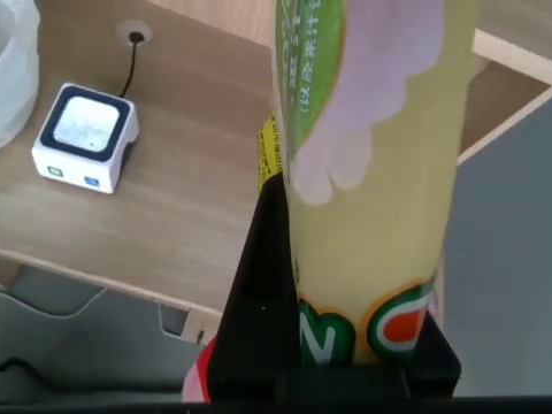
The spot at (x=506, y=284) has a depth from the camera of 158.8 cm.
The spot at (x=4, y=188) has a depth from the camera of 46.2 cm.
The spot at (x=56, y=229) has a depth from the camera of 46.7 cm.
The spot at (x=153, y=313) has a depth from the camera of 113.6 cm.
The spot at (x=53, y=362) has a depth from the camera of 102.6 cm.
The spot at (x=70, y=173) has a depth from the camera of 47.4 cm.
